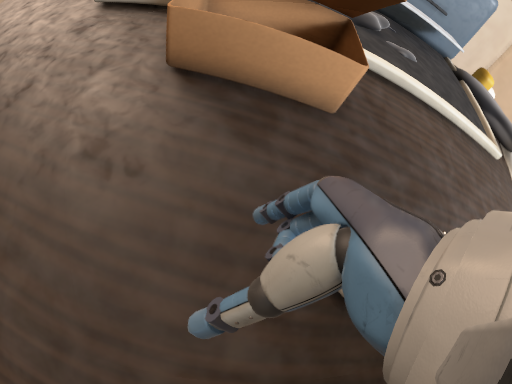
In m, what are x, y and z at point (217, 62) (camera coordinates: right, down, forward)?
(-0.046, -0.156, 0.261)

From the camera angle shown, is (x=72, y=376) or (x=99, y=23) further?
(x=99, y=23)

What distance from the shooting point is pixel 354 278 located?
0.064 m

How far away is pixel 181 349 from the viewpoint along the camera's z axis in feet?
0.519

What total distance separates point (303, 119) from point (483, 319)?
0.291m

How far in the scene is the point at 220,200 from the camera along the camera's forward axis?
0.720 feet

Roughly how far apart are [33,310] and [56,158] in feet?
0.492

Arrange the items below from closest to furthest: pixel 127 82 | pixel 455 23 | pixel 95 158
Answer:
pixel 95 158 < pixel 127 82 < pixel 455 23

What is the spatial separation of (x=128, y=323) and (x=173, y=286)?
0.051m

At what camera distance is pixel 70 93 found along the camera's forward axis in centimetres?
22.2

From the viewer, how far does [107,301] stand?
157mm

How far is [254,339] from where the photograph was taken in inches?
6.93

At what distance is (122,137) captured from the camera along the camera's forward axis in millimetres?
218

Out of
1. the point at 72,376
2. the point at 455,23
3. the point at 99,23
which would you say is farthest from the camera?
the point at 455,23

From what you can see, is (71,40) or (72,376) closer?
(72,376)

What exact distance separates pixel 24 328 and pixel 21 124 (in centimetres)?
22.8

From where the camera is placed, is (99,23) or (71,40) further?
(99,23)

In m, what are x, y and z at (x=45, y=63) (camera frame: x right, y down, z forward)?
(-0.315, -0.192, 0.229)

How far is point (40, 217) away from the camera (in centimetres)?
16.3

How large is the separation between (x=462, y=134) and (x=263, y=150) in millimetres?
573

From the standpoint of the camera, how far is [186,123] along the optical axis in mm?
244

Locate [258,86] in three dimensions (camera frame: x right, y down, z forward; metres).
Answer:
(0.003, -0.133, 0.288)

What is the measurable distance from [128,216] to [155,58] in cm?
22.1
